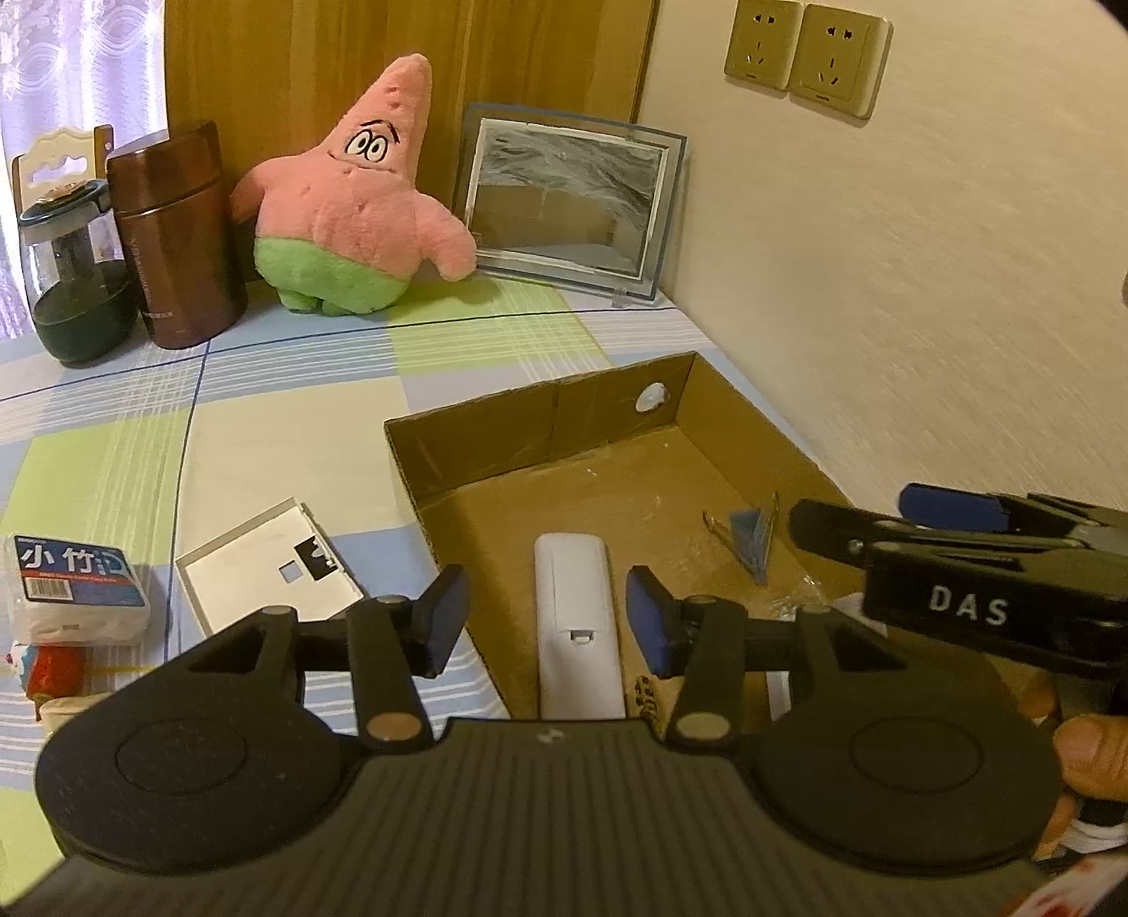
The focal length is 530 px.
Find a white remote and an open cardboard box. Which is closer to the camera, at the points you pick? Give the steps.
White remote: at (575, 599), depth ≈ 25.0 cm
Open cardboard box: at (493, 413), depth ≈ 28.6 cm
Compare the depths: 25.0 < 28.6
Closer to the camera: white remote
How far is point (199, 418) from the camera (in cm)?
32.9
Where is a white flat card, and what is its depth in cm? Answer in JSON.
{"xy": [261, 572], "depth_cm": 25.2}
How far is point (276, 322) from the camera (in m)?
0.423
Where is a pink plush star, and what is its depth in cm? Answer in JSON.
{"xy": [352, 204], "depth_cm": 36.2}
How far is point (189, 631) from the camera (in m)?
0.219
